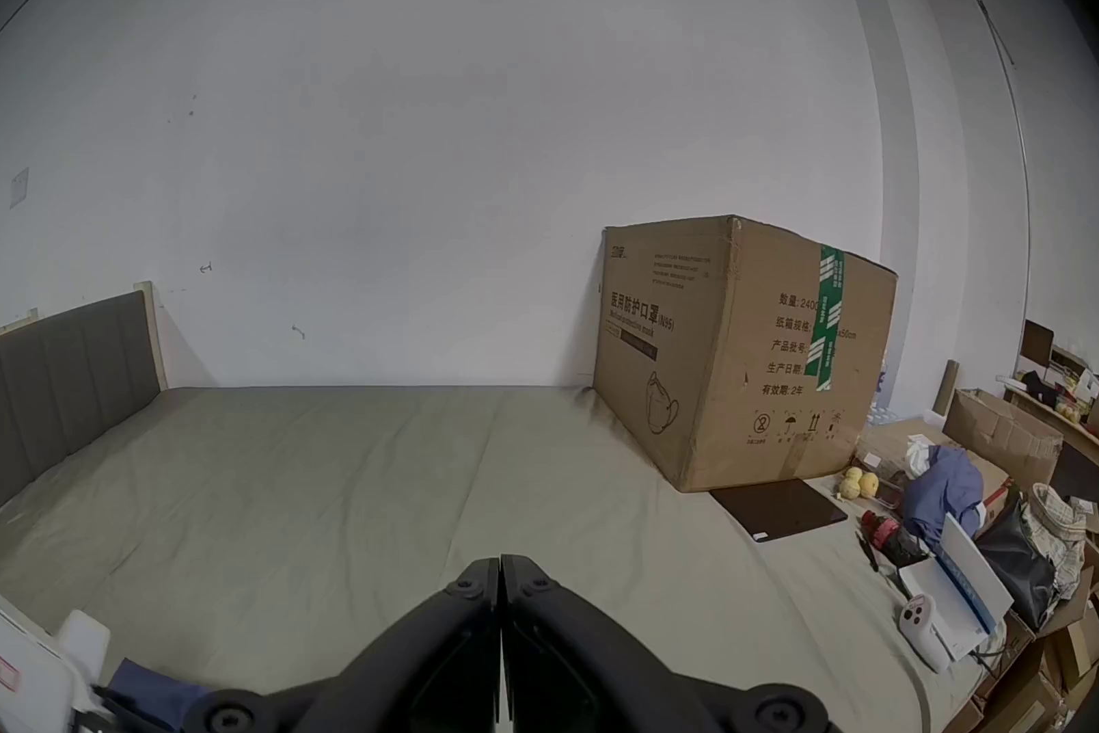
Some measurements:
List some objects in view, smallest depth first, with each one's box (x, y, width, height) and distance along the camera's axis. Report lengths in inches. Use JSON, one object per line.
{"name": "large cardboard box", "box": [595, 216, 302, 276], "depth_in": 22.8}
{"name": "dark brown flat board", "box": [711, 479, 136, 64], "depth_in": 23.4}

